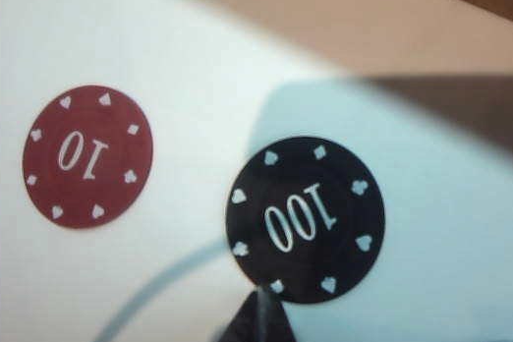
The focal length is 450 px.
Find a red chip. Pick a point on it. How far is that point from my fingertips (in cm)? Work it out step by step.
Where the fingertips would meet: pixel (263, 293), depth ≈ 9.6 cm
Red chip: pixel (86, 155), depth ≈ 12.2 cm
Ahead = object depth - fingertip depth = 12.2 - 9.6 = 2.6 cm
Right of the fingertips ≈ -5.0 cm
Down from the fingertips ≈ -2.7 cm
Distance = sqrt(ahead^2 + right^2 + down^2) = sqrt(2.6^2 + (-5.0)^2 + (-2.7)^2) = 6.2 cm
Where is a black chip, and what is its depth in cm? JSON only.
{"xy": [306, 219], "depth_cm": 10.6}
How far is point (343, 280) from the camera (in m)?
0.102
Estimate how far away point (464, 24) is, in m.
0.106
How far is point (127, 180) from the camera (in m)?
0.118
